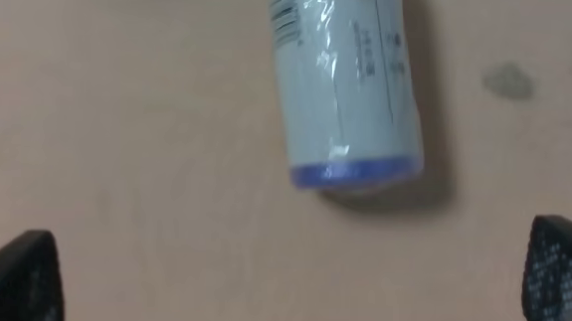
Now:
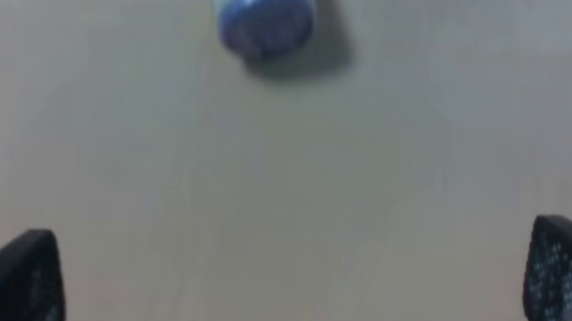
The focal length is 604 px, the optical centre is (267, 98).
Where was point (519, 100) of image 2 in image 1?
out of view
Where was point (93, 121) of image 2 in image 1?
[128, 233]
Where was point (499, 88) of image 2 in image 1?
out of view
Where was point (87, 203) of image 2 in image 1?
out of view
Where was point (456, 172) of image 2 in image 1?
out of view
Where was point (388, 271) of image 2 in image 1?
out of view
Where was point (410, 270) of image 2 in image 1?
out of view
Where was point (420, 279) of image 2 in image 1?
out of view
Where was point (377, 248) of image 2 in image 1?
out of view
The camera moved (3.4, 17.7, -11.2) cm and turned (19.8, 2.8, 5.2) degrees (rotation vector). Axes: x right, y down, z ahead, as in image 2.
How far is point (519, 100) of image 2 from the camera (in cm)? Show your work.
Match in image 1: out of view, so can't triangulate
Depth ≈ 38.4 cm
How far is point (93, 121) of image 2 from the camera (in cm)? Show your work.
Match in image 1: (128, 233)
Lens distortion: small
Without the rotation = (128, 233) rotated by (-19.8, -2.8, -5.2) degrees = (97, 502)
Parallax in y = 502 − 121 = 381 px
Pixels from centre = 502 − 98 = 404 px
Depth = (focal length × move down − pixels from centre × move ahead) / parallax = (604 × 17.7 − 404 × (-11.2)) / 381 = (10690.8 − (-4524.8)) / 381 = 15215.6 / 381 = 39.9 cm
